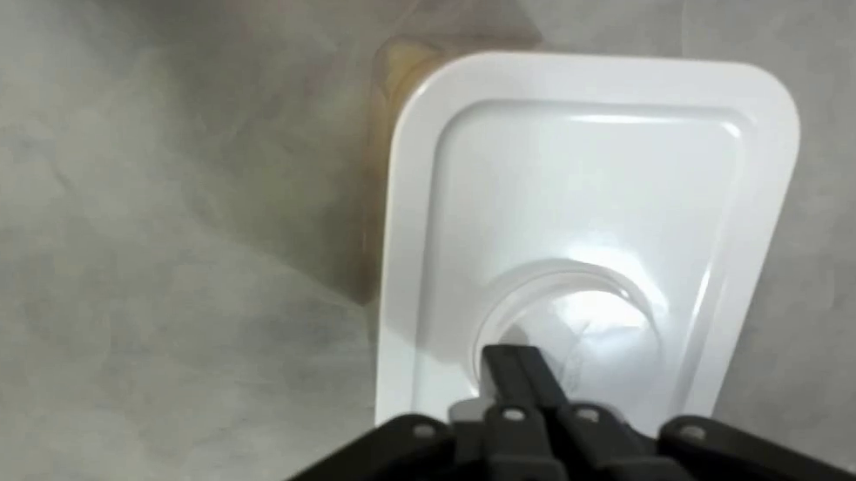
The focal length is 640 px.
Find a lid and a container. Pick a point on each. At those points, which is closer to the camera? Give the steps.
Lid: pixel (593, 183), depth ≈ 16.8 cm
Container: pixel (386, 95), depth ≈ 30.4 cm
Comparison: 16.8 < 30.4
Closer: lid
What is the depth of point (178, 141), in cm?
30.3
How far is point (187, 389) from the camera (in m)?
0.369
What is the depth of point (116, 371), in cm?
35.9
